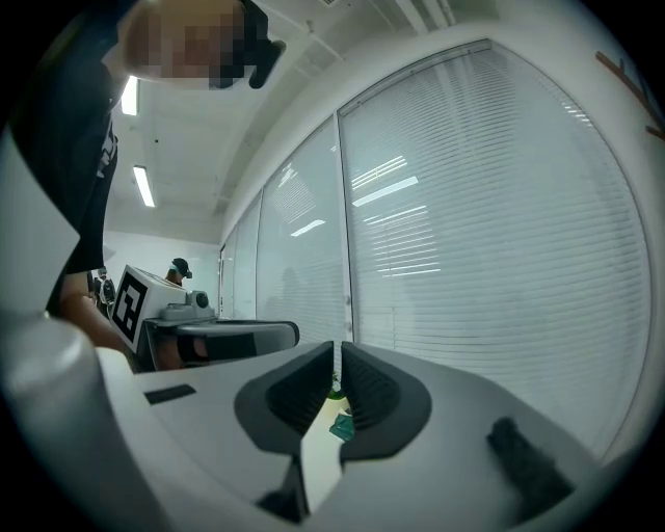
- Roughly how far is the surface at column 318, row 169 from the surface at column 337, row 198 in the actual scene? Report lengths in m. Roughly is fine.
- Roughly 0.3 meters.
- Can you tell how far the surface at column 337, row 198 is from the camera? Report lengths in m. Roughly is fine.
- Roughly 0.7 meters.
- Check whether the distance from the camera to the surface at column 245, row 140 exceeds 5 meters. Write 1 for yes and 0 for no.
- 0
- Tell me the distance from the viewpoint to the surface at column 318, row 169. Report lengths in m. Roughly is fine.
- Roughly 0.9 meters.
